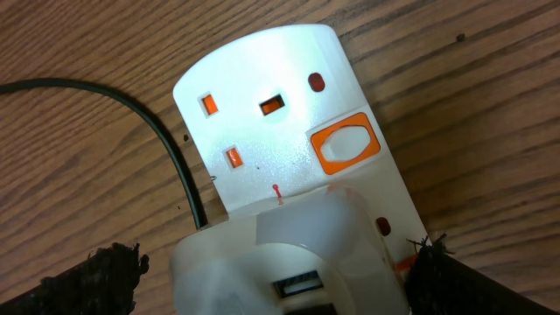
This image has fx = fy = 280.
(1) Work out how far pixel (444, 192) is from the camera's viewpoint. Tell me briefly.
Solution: Around 0.114 m.
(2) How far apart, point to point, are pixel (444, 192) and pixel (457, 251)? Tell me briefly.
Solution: Approximately 0.025 m.
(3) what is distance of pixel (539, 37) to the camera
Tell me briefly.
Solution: It's about 0.099 m away.
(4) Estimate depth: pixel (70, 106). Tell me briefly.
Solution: Roughly 0.157 m from the viewpoint.
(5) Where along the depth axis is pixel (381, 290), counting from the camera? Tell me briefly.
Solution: 0.069 m, roughly.
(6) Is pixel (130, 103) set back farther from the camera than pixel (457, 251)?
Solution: yes
